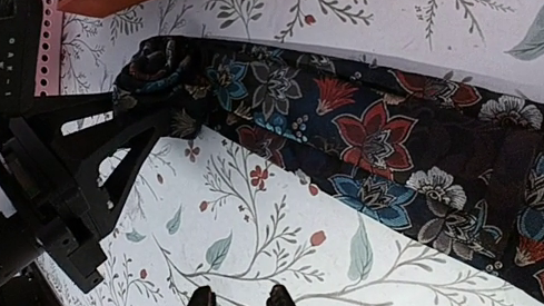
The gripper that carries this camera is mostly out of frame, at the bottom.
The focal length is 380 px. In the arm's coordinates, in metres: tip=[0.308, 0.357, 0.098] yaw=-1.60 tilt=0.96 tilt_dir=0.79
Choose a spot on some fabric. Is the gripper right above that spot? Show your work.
Fabric: at (473, 171)
Where the gripper would land: (375, 241)
Error right in the image ≈ 0.047 m
Error up in the image ≈ 0.029 m
Image right, in the arm's axes = (cos(yaw), sin(yaw)) = (cos(-1.60), sin(-1.60)) = (-0.029, -1.000)
Image up, in the arm's axes = (-sin(yaw), cos(yaw)) = (1.000, -0.029)
Move = error right × image right + error up × image up = 0.047 × (-0.029, -1.000) + 0.029 × (1.000, -0.029) = (0.028, -0.048) m
Goal = tip + move = (0.308, 0.357) + (0.028, -0.048) = (0.336, 0.309) m
Distance to move = √(0.028² + (-0.048)²) = 0.056 m
Lined up (within 0.02 m)? 0.056 ≥ 0.02, so no
